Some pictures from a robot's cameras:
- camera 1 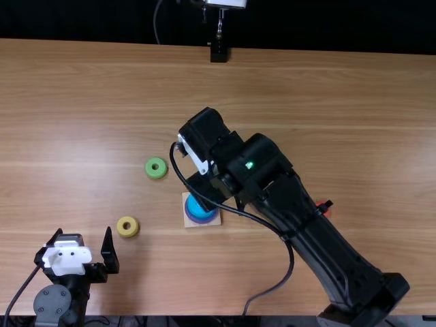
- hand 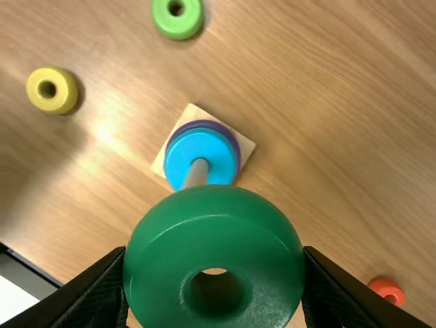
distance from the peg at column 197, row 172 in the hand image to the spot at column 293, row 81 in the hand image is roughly 17 cm
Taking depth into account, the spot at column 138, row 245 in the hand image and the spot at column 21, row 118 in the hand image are 30 cm apart.
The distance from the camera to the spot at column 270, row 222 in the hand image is 8 cm.
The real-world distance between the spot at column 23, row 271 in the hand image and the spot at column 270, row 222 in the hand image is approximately 41 cm.
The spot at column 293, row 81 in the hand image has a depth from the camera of 29 cm.
